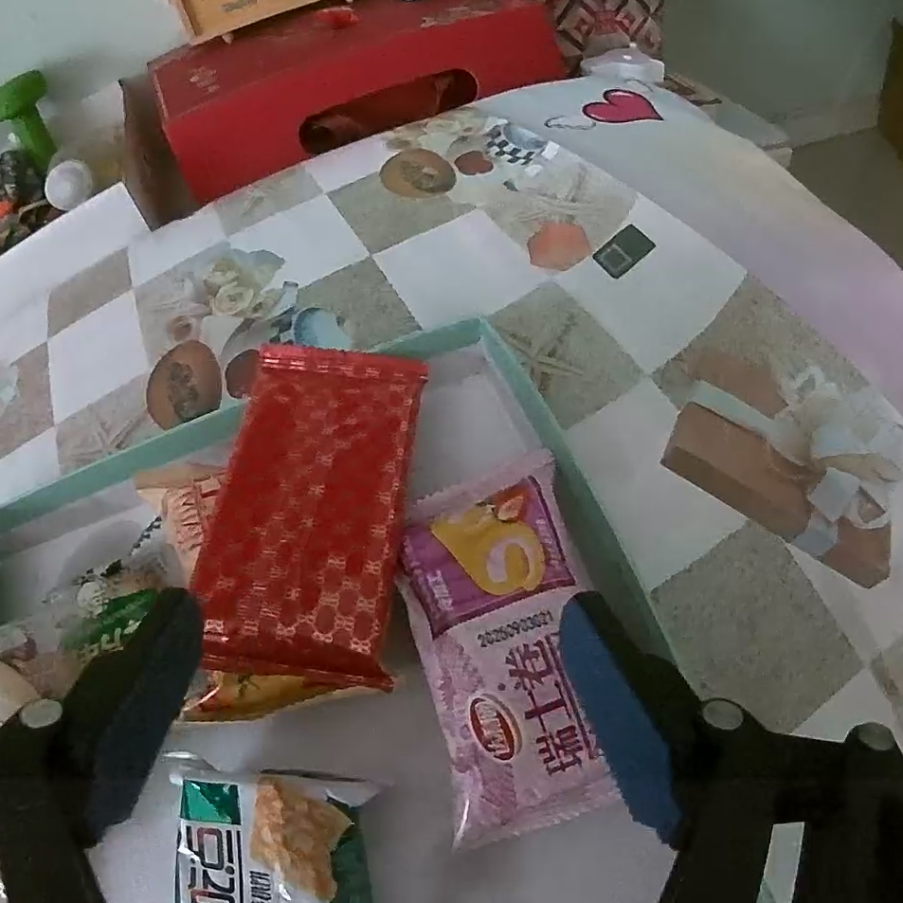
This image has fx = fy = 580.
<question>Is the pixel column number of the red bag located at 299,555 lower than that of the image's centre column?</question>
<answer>yes</answer>
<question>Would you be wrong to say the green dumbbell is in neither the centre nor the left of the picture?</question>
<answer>yes</answer>
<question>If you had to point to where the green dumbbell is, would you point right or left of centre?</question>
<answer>left</answer>
